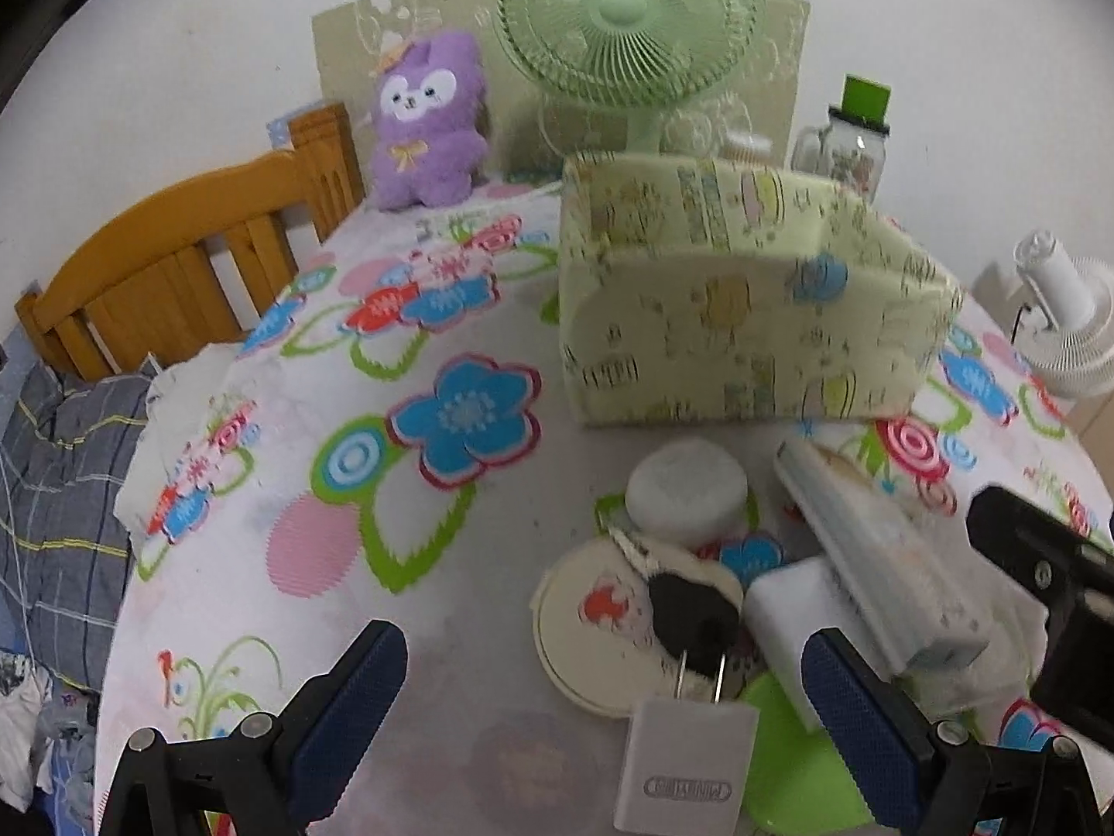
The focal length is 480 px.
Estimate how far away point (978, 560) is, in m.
0.194
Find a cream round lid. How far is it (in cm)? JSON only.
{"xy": [597, 629], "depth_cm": 17.0}
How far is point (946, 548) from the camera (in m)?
0.198
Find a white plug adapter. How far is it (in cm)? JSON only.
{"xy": [686, 768], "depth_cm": 12.5}
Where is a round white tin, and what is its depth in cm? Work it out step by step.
Location: (686, 486)
Endpoints: (628, 517), (746, 475)
Span in pixels = sqrt((746 - 628)^2 + (517 - 475)^2) = 125 px
True span ≈ 5.5 cm
Depth = focal length * true span / span in pixels = 480 * 5.5 / 125 = 21.1 cm
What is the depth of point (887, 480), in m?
0.223
